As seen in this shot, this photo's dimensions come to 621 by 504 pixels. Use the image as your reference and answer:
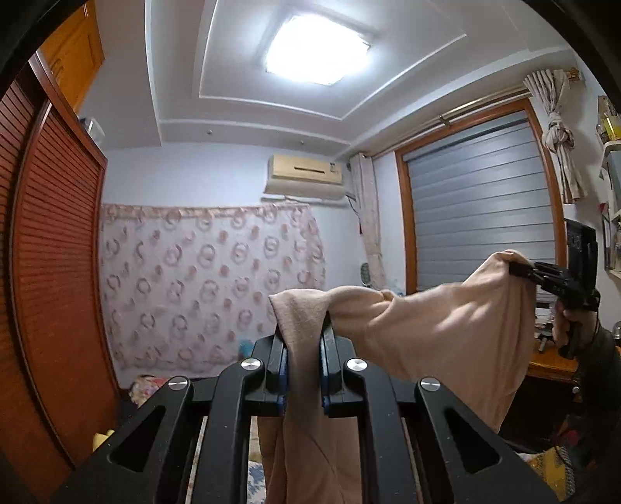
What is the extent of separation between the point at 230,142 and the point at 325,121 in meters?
0.954

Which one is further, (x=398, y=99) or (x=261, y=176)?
(x=261, y=176)

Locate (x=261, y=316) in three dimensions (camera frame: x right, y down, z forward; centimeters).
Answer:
(-41.1, 51.7, 225.3)

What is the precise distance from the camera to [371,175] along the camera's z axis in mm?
2456

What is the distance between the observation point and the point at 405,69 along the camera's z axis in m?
1.180

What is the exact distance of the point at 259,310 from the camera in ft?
7.370

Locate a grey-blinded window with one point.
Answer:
(481, 217)

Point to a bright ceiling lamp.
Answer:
(316, 49)

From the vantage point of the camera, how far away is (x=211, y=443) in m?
0.043

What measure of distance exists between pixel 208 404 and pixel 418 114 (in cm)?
221.7

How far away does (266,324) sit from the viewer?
7.437 ft

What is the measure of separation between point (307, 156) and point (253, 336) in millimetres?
1998

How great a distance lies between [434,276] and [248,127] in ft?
7.176

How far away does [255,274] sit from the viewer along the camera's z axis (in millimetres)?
2235

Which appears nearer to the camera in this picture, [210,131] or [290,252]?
[210,131]

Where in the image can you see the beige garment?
(446, 333)

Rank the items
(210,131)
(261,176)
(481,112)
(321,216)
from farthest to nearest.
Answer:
(321,216)
(261,176)
(210,131)
(481,112)

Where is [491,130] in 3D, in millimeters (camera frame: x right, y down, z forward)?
(1481, -1049, 1245)

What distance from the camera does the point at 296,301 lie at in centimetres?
10.8

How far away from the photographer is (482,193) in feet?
4.786
